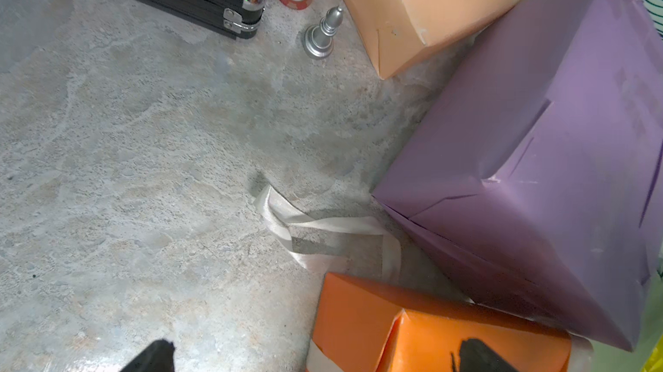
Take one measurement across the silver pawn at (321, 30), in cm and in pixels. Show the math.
Real span ≈ 4.2 cm
Opposite edges: (312, 58), (329, 9)
Apparent span = √((329 - 312)² + (58 - 9)²) = 52 px
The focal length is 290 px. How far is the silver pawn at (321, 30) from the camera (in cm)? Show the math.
Depth = focal length × real span / apparent span = 290 × 4.2 / 52 = 23.4 cm
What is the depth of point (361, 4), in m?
0.27
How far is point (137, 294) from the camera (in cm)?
20.7
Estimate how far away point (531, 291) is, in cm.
21.9
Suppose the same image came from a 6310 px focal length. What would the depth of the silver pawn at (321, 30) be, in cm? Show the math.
Depth = focal length × real span / apparent span = 6310 × 4.2 / 52 = 509.7 cm
